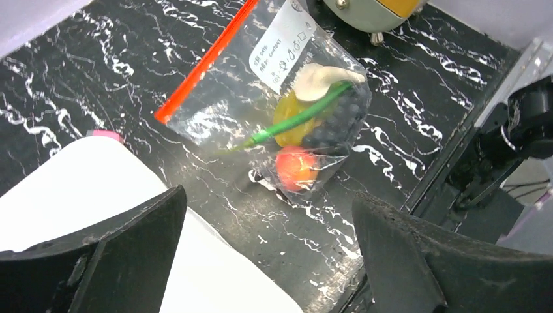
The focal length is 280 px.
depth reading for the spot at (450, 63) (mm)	533
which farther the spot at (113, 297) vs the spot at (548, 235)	spot at (548, 235)
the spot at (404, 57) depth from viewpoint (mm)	535
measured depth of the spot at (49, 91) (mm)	484
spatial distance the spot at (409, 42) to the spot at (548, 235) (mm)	396
